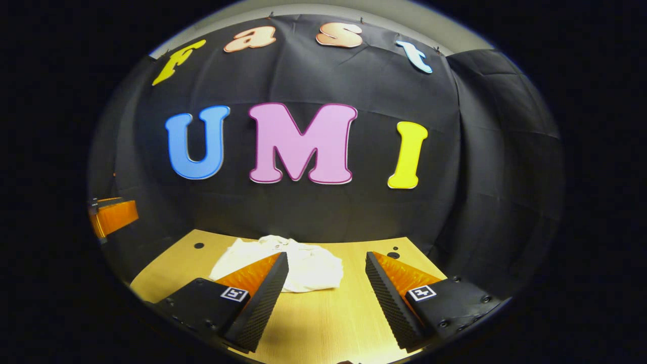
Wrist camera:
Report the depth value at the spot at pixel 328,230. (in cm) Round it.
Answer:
Approx. 66 cm.
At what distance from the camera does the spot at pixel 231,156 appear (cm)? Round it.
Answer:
Approx. 49 cm.
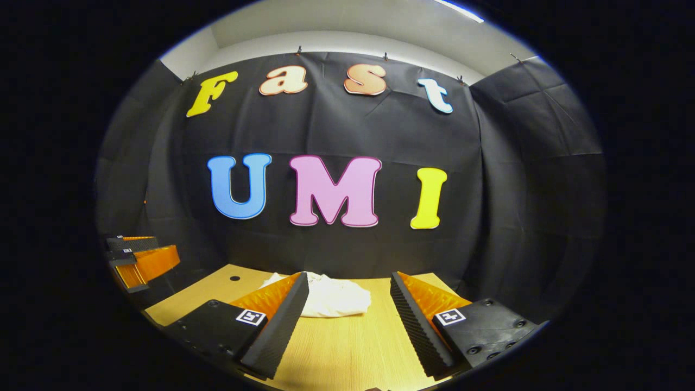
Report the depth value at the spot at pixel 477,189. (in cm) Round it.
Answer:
Approx. 77 cm.
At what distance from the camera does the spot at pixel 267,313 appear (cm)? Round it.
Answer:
Approx. 7 cm.
